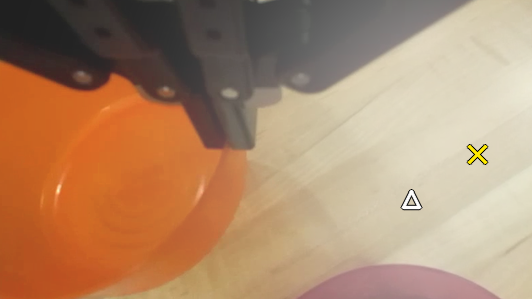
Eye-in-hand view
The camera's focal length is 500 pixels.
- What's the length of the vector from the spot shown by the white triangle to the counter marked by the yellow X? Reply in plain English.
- Just about 4.2 cm.
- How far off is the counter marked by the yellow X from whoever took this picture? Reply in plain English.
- The counter marked by the yellow X sits about 24.2 cm away.
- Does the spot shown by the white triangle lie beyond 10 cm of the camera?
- Yes.
